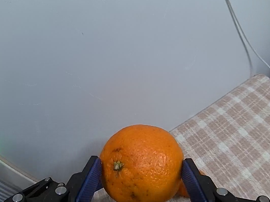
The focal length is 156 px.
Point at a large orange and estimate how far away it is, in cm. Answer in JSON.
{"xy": [141, 166], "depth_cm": 9.7}
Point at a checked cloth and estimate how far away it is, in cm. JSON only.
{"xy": [252, 153], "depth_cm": 15.3}
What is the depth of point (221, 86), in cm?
21.9
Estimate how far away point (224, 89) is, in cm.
22.5
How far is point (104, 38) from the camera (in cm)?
13.3
